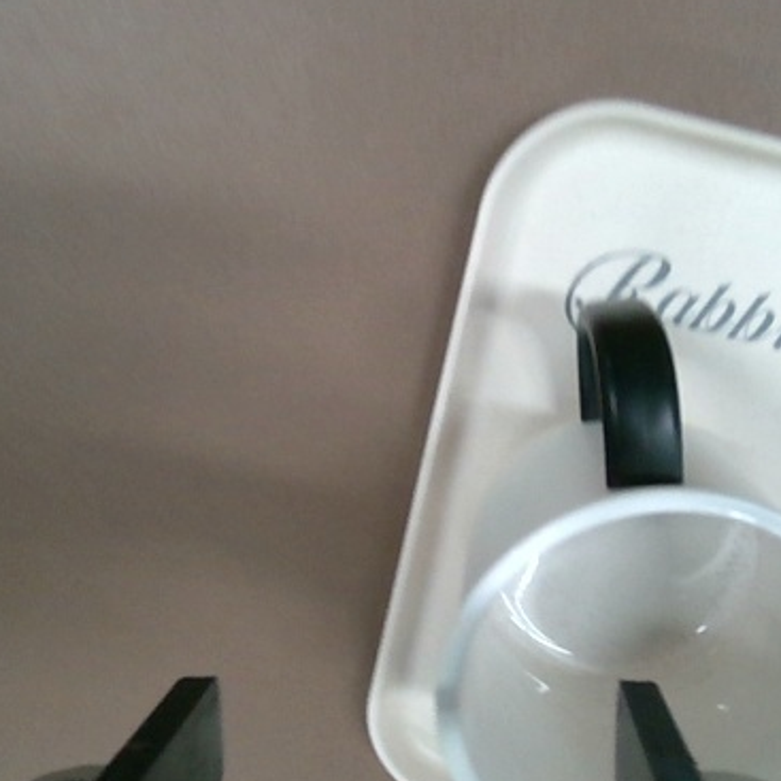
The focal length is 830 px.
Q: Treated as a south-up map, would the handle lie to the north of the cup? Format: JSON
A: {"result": "no"}
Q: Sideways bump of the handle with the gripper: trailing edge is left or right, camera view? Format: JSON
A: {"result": "left"}
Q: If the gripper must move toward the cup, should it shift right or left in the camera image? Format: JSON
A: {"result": "right"}
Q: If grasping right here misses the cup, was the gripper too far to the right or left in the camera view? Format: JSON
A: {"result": "left"}
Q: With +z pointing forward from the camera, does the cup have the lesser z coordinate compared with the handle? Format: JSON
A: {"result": "no"}
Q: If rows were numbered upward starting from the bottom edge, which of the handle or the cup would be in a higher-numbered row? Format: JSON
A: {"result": "the handle"}
